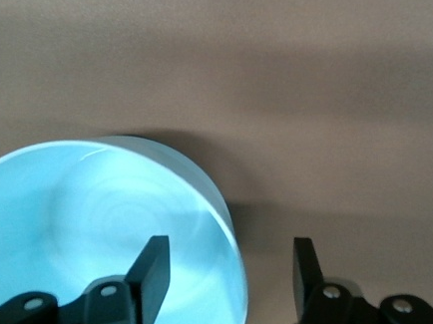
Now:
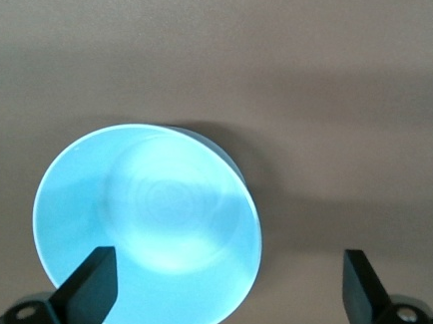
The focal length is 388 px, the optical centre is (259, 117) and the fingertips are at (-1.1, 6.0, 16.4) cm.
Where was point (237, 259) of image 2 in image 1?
[223, 292]
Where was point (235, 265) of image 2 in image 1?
[221, 300]
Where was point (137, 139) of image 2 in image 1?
[84, 154]
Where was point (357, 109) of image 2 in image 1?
[351, 99]
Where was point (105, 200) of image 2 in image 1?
[49, 228]
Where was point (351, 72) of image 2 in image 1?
[344, 51]
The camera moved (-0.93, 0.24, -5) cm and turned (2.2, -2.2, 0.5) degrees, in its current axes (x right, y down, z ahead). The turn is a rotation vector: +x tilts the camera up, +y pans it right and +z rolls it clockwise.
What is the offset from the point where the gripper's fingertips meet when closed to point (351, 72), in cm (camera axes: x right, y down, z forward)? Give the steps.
Same point in image 1: (344, 51)
Lens distortion: small
With the camera's turn undone = (344, 51) rotated by (-2.2, 2.2, -0.5) degrees = (359, 65)
Parallax in x = 359 − 351 = 8 px, too small to triangulate
Estimated depth ≈ 21.2 cm
Right of the camera = (x − centre x) × depth / focal length = (351 − 259) × 21.2 / 388 = 5.0 cm
Down from the camera = (y − centre y) × depth / focal length = (72 − 117) × 21.2 / 388 = -2.5 cm
From the fingertips = (right, down, depth) − fingertips = (5.0, -2.5, 21.2) − (-1.1, 6.0, 16.4) = (6.1, -8.5, 4.8) cm
Is that point where the fingertips would close? no
